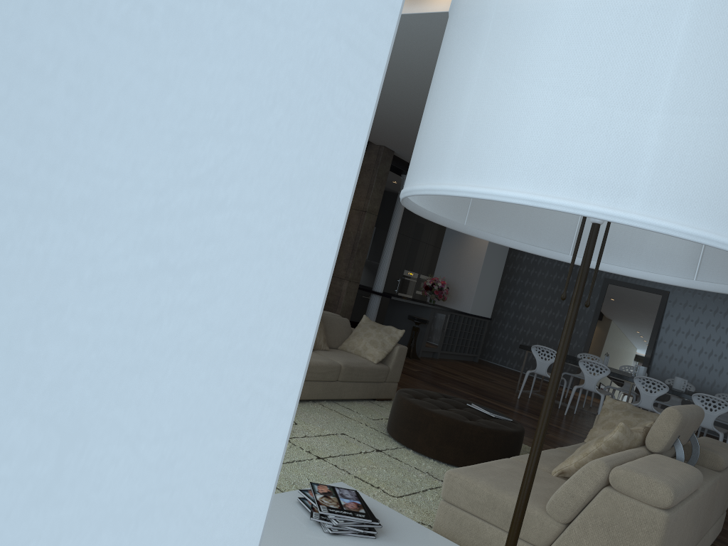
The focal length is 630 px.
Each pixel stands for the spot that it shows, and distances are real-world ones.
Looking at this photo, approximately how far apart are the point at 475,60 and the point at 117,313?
839mm

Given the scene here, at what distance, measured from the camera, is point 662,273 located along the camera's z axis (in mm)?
1360

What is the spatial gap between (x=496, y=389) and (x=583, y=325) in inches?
154

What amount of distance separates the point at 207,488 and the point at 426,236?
14332mm

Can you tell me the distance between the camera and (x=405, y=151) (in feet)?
29.3

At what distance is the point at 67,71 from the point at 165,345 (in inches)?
3.7

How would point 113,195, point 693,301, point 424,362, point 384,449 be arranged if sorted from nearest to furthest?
1. point 113,195
2. point 384,449
3. point 424,362
4. point 693,301

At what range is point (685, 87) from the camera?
0.77m

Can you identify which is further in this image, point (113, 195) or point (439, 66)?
point (439, 66)

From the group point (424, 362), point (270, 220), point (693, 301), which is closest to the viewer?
point (270, 220)

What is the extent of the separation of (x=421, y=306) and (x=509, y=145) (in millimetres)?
10290

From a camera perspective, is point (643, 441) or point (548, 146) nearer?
point (548, 146)

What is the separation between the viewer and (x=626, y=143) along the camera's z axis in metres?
0.79

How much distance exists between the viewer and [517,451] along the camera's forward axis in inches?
187

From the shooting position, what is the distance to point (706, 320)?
11.3 metres

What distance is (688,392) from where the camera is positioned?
28.6ft

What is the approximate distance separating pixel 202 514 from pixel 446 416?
14.6 ft

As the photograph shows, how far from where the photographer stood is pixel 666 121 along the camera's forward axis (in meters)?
0.78

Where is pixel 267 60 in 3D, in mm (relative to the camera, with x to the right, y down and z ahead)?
(-35, -78, 230)

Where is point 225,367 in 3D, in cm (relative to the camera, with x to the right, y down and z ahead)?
(-5, 4, 25)

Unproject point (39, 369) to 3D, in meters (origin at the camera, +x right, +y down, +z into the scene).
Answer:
(-0.10, 0.03, 0.19)

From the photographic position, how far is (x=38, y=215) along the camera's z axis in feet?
0.59

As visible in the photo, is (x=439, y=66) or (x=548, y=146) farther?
(x=439, y=66)
